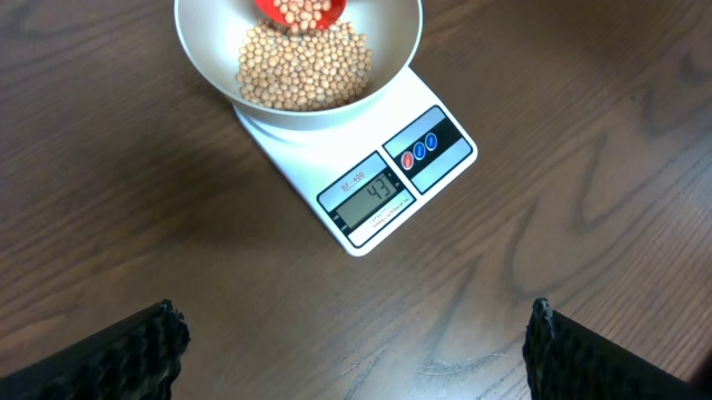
[request] What's the left-right separation from the fingertips to the bowl at [214, 21] in centimetres? Round it.
[reply] The lateral move that lines the hand up with the bowl at [214, 21] is 11 cm to the left.
[request] From the gripper's perspective, how far above or below its aim is the bowl at [214, 21] in centimetres? Round it.
[reply] In the tool frame, the up-or-down offset from the tool line to the bowl at [214, 21] is 7 cm up.
[request] Gripper pointing at the scale at [367, 168] with under 2.2 cm of offset from its axis?
[reply] no
[request] I need the approach-axis distance from the fingertips to the bowl at [214, 21]. Answer in centimetres. Round it.
[reply] Ignoring sideways offset, the bowl at [214, 21] is ahead of the fingertips along the gripper's pointing direction by 23 cm.
